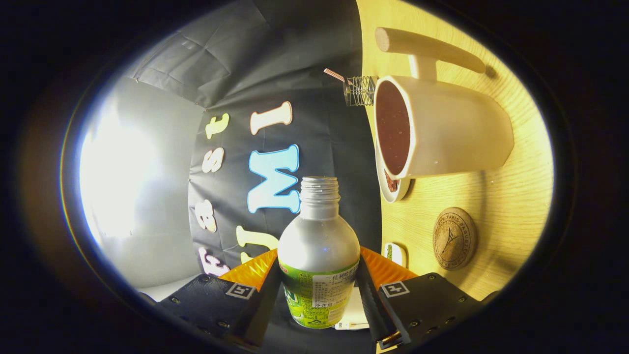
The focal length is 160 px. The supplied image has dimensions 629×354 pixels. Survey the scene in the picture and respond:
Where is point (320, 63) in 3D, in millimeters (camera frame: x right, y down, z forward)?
(7, -744, 634)

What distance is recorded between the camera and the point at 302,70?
27.50 inches

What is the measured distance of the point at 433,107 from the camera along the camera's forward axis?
0.200 feet

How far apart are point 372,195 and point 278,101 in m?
0.774

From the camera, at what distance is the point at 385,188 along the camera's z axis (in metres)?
0.387

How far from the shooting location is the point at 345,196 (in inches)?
24.95

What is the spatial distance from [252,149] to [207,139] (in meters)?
0.530

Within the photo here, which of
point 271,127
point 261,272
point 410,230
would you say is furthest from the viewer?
point 271,127

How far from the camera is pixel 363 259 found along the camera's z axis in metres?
0.111

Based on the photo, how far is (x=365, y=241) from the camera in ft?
1.928

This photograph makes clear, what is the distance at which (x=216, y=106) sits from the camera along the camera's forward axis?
100.3 cm

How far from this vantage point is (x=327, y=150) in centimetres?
67.9

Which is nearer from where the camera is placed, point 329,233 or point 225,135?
point 329,233

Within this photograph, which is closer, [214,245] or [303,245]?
[303,245]

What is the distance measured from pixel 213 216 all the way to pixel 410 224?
100.9cm

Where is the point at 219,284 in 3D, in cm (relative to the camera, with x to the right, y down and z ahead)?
(-5.8, 6.7, 6.1)

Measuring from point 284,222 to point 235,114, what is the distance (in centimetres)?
88.0
